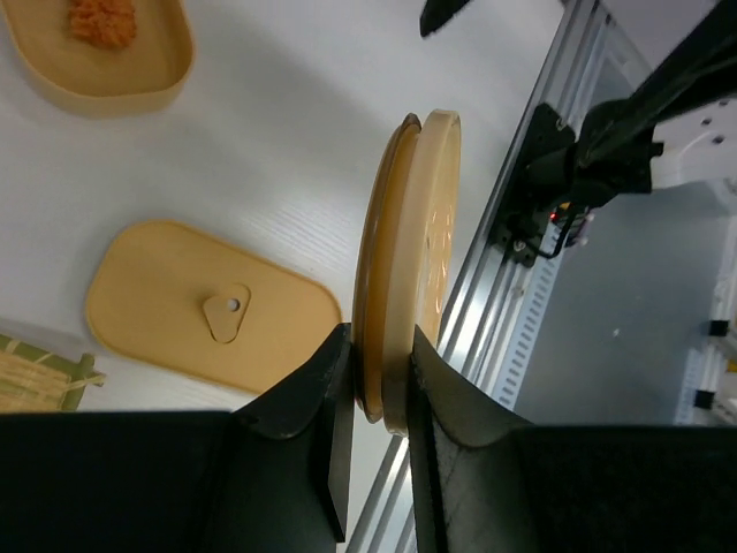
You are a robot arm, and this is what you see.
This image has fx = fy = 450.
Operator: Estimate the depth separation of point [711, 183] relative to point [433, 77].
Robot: 31.7cm
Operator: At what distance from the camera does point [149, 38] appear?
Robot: 32.4cm
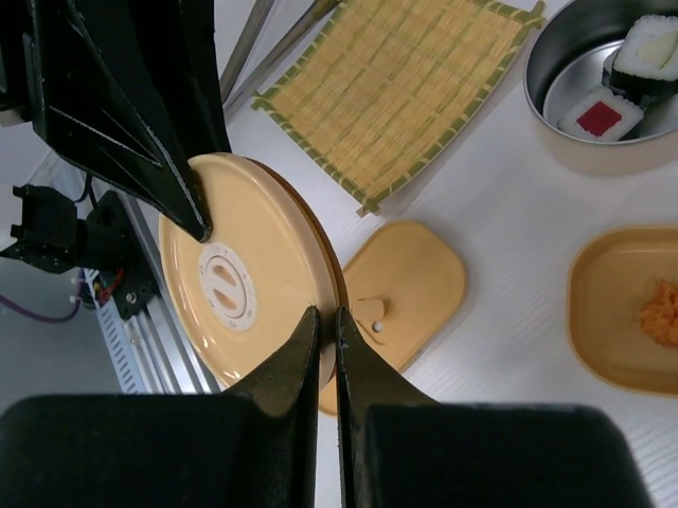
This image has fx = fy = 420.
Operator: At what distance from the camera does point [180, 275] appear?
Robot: 21.1cm
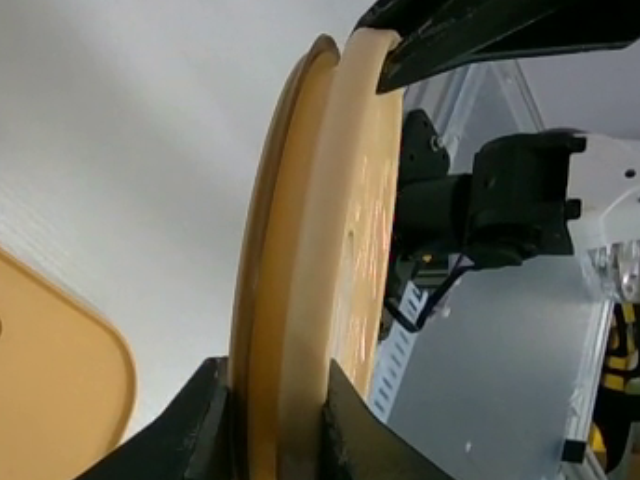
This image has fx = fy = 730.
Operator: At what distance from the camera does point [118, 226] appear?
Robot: 37.8cm
